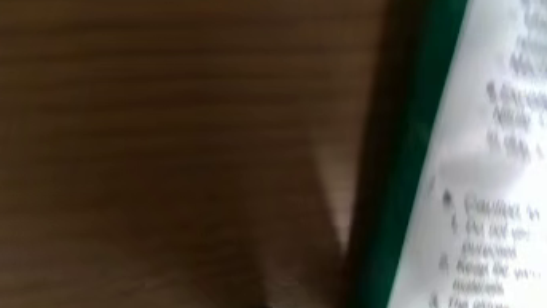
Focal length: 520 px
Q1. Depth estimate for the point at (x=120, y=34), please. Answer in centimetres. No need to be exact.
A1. 8 centimetres.

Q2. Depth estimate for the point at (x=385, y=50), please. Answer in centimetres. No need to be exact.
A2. 8 centimetres.

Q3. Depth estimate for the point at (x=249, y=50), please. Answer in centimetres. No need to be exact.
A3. 8 centimetres.

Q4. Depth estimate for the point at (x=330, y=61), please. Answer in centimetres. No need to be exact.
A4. 9 centimetres.

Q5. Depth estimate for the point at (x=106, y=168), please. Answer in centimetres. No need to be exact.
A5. 8 centimetres.

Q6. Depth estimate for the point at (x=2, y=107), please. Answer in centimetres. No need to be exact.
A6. 8 centimetres.

